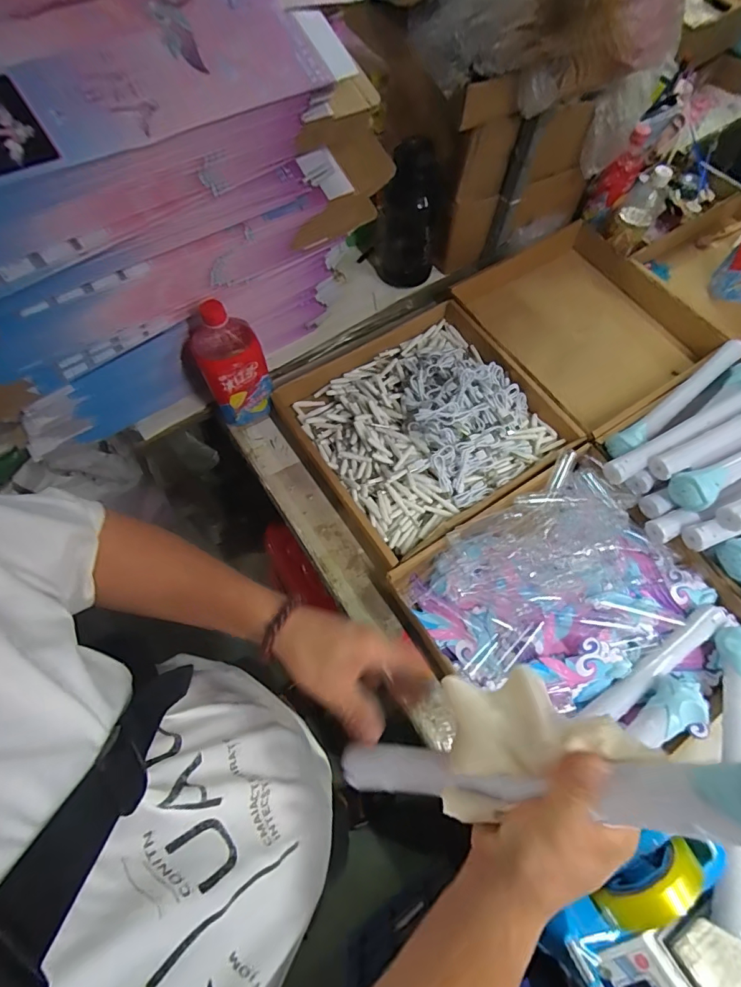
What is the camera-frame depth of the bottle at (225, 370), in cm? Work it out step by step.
Edge pixels: (201, 302), (261, 419)
Actual span parallel to the image plane: about 19.8 cm
Span in the image = sqrt((261 - 201)^2 + (419 - 302)^2) = 131 px
Focal length: about 440 px
Distance = focal length * actual span / span in the image = 440 * 19.8 / 131 = 66.5 cm
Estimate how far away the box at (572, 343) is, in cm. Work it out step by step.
Edge pixels: (520, 253), (661, 393)
Actual span parallel to the image plane: about 37.8 cm
Span in the image = sqrt((661 - 520)^2 + (393 - 253)^2) = 199 px
Distance = focal length * actual span / span in the image = 440 * 37.8 / 199 = 83.6 cm
